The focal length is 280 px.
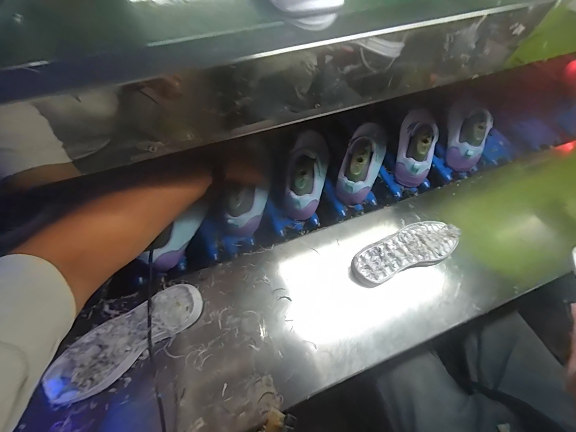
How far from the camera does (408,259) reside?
1.610 feet

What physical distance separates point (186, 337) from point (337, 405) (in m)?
0.711

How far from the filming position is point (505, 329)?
60.1 centimetres

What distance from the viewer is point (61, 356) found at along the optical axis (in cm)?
39.2

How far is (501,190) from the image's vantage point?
0.866 meters

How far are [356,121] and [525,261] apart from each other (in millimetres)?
701

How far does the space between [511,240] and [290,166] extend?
2.663 ft

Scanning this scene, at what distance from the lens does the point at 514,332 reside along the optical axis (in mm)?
588

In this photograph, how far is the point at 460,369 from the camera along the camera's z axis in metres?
0.638

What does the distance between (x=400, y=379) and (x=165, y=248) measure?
19.38 inches

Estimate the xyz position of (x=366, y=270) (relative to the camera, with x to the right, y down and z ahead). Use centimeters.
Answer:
(13.7, 9.5, 48.0)

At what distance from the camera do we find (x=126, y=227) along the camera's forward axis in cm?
30.7

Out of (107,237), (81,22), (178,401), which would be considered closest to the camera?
(107,237)

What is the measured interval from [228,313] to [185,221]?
0.624 feet

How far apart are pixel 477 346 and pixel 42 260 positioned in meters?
0.792

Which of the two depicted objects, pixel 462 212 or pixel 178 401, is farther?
pixel 462 212

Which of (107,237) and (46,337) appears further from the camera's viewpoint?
(107,237)

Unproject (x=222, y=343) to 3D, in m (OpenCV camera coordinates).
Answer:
(-0.101, 0.198, 0.428)

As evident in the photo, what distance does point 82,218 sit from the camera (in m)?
0.280

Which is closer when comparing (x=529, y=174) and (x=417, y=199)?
(x=417, y=199)

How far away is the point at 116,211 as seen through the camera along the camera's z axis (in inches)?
11.76

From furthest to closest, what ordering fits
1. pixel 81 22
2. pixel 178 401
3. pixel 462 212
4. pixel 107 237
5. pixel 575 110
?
pixel 462 212, pixel 575 110, pixel 81 22, pixel 178 401, pixel 107 237

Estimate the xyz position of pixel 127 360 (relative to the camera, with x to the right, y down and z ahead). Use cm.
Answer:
(-23.3, 21.0, 39.9)
